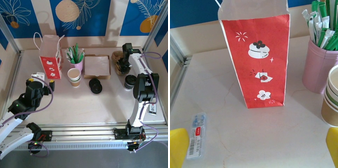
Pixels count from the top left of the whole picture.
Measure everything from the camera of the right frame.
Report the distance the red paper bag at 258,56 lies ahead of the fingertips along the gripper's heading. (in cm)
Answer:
19.5 centimeters.
